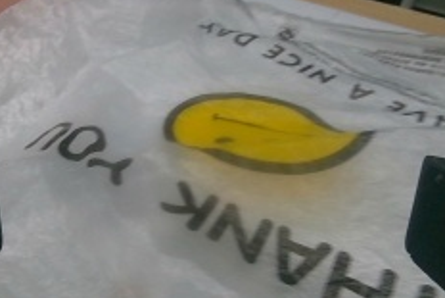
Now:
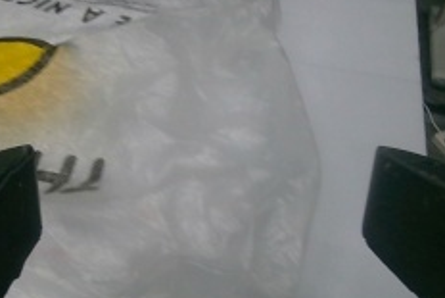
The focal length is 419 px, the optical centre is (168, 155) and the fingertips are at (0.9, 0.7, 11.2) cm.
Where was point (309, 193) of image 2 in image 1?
out of view
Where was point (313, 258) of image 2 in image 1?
out of view
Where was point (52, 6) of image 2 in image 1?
[316, 74]
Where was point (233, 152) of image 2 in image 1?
out of view
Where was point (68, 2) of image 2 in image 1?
[332, 73]
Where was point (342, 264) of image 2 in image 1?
out of view
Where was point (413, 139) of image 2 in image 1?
out of view
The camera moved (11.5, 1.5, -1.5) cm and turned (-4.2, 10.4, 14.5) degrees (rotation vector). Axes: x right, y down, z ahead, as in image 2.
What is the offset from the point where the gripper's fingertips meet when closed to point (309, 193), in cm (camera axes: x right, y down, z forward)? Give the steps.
Same point in image 1: out of view, so can't triangulate
Depth by eye ~ 19.0 cm
Right of the camera = (x - centre x) * depth / focal length = (309 - 168) * 19.0 / 419 = 6.4 cm
Down from the camera = (y - centre y) * depth / focal length = (193 - 155) * 19.0 / 419 = 1.7 cm
Offset = (right, down, depth) - fingertips = (6.4, 1.7, 19.0) - (0.9, 0.7, 11.2) = (5.5, 1.0, 7.8) cm
Between the fingers? no
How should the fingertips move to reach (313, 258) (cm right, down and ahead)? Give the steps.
Same point in image 1: out of view, so can't triangulate
Depth by eye ~ 17.3 cm
Right of the camera = (x - centre x) * depth / focal length = (313 - 168) * 17.3 / 419 = 6.0 cm
Down from the camera = (y - centre y) * depth / focal length = (258 - 155) * 17.3 / 419 = 4.3 cm
Offset = (right, down, depth) - fingertips = (6.0, 4.3, 17.3) - (0.9, 0.7, 11.2) = (5.1, 3.6, 6.1) cm
Between the fingers? no
